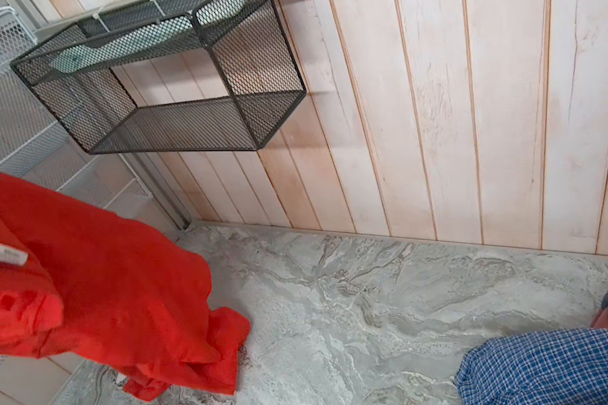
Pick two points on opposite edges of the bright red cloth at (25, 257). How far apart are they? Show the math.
Physical size ~ 14.3 cm
Opposite edges: (11, 354), (36, 186)
Size in the image = sqrt((36 - 11)**2 + (354 - 186)**2) = 170 px
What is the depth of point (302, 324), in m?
0.565
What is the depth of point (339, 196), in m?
0.640
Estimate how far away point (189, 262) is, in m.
0.505
